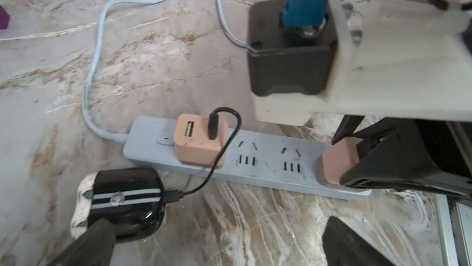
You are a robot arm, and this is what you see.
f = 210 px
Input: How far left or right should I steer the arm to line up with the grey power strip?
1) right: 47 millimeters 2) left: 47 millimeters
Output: 1) right: 47 millimeters
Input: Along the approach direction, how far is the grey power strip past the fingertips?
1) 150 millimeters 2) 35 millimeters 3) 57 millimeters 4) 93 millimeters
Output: 4) 93 millimeters
